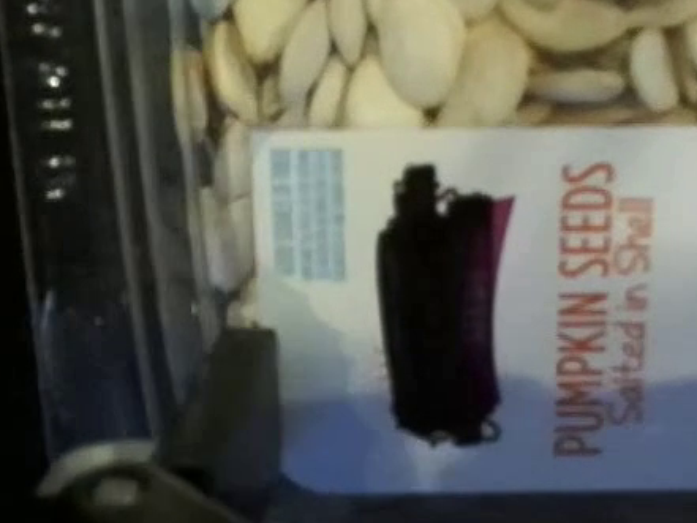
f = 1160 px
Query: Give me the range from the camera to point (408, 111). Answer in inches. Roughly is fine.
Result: 7 in
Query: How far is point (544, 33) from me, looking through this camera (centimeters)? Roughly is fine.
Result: 18 cm
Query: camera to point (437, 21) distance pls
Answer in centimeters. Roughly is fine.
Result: 18 cm
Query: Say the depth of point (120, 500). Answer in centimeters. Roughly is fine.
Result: 11 cm
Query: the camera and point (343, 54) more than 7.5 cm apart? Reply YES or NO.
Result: YES
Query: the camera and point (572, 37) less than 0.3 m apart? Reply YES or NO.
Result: YES
